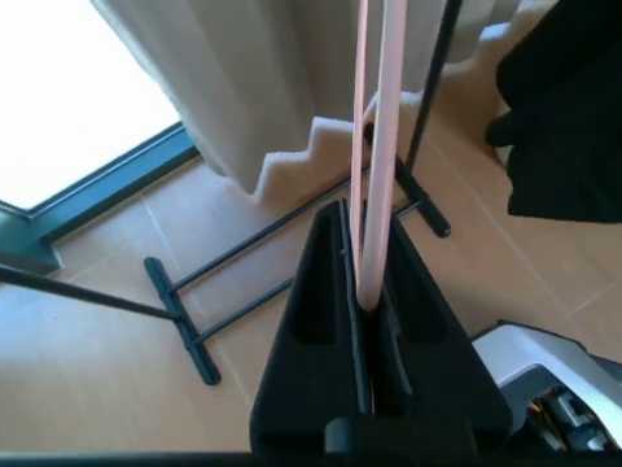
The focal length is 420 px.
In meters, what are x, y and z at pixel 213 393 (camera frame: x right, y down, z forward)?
(-0.254, 0.417, 1.099)

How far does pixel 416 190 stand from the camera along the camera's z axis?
1158 millimetres

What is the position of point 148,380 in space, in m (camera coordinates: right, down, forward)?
(-0.431, 0.391, 1.126)

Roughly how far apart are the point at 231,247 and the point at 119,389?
1.568 feet

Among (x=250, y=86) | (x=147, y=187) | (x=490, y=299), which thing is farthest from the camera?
(x=147, y=187)

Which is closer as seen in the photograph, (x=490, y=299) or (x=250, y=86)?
(x=250, y=86)

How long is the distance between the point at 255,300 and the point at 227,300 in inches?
3.25

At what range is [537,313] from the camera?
1.060 metres

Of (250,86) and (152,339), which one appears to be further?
(152,339)

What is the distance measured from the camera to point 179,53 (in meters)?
0.699

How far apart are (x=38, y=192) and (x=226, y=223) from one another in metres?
0.521

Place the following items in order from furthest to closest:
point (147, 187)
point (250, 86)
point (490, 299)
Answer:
1. point (147, 187)
2. point (490, 299)
3. point (250, 86)

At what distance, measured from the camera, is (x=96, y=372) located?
1.147 meters

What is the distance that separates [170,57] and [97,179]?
2.261 ft

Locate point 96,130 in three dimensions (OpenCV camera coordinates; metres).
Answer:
(-0.551, -0.266, 1.094)

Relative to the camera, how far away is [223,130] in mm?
929

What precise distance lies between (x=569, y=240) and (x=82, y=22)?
1.249 m

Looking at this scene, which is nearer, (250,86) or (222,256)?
(250,86)

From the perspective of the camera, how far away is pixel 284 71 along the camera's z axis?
903 mm

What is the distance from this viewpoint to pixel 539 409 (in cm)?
85.3

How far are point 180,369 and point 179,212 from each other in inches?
17.36

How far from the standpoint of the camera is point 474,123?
1.227m

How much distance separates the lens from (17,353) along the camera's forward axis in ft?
3.895
